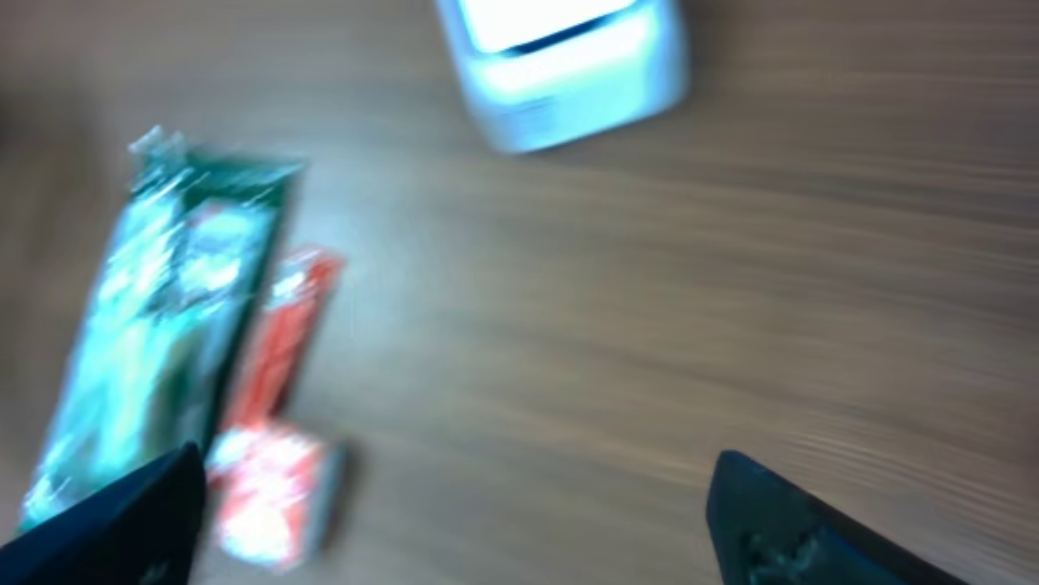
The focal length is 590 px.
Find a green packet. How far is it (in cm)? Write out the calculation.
Location: (199, 222)
Endpoints: (84, 321), (234, 368)
Size in the image = √((234 − 84)² + (368 − 321)²) = 157 px
Actual size ≈ 10.5 cm
Depth = focal length × actual size ÷ size in the image = 590 × 10.5 ÷ 157 = 39.5 cm
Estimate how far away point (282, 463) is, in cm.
32.6
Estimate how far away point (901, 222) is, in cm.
27.3
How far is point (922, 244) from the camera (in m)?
0.269
